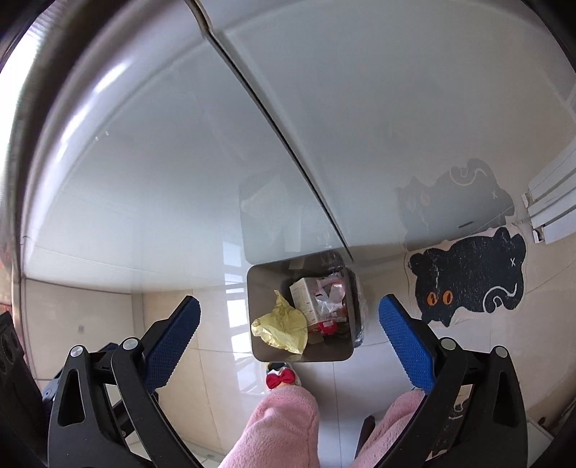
(1) The surface at (268, 372) is how far from the camera?
Solution: 0.672 m
(2) is the surface at (149, 143) closer than 0.2 m to the camera
Solution: Yep
(3) The surface at (201, 382) to the surface at (306, 310), how far?
Solution: 0.772 m
(4) How far off is the surface at (201, 382) from whoever took this picture?
Solution: 0.818 m
(5) If I'm looking through this camera, how far away is the surface at (125, 195)?
Solution: 0.127 m
(6) How far away does the surface at (306, 310) sit from the point where this was shot?
Solution: 0.467 m
